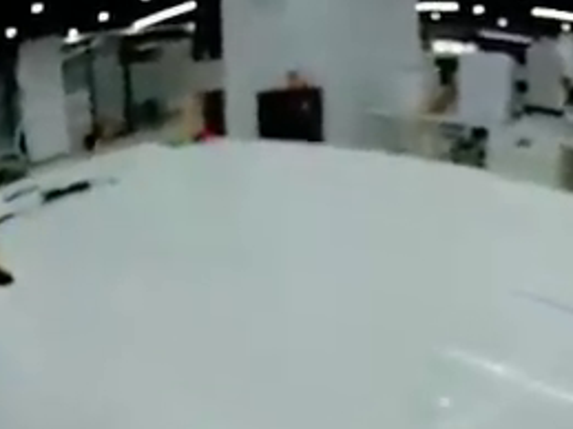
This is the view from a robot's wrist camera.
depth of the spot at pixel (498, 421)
Maybe 29.0 cm.
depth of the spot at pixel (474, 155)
Maybe 298.2 cm.
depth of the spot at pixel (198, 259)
Maybe 61.4 cm.
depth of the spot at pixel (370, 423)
Maybe 30.0 cm.
